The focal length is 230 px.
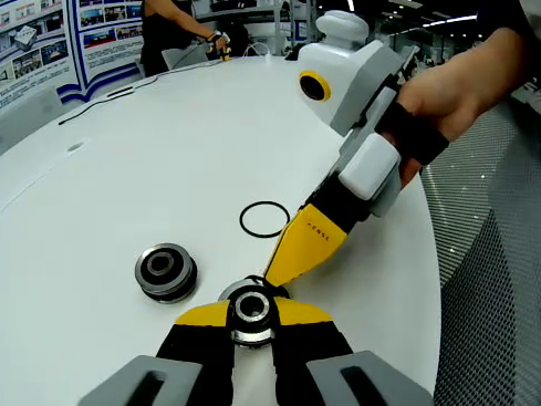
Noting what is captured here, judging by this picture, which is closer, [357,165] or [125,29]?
[357,165]

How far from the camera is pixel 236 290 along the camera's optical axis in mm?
125

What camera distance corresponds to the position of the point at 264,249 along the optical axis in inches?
7.01

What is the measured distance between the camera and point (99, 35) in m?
1.341

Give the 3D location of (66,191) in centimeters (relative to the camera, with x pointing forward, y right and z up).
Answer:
(23.4, -27.9, 1.2)

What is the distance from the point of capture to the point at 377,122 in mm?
124

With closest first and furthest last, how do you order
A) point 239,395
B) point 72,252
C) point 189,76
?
point 239,395, point 72,252, point 189,76

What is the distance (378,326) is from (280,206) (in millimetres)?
134

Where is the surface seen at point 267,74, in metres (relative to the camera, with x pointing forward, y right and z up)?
(0.753, -0.004, 0.459)

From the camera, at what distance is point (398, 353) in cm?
10.9

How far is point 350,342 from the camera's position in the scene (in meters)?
0.120

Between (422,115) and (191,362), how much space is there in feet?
0.586

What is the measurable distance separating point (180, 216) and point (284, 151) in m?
0.158

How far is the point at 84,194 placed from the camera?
230mm

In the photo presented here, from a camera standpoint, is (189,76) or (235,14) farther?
(235,14)

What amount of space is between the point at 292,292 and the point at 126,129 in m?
0.435

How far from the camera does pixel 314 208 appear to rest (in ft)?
0.430
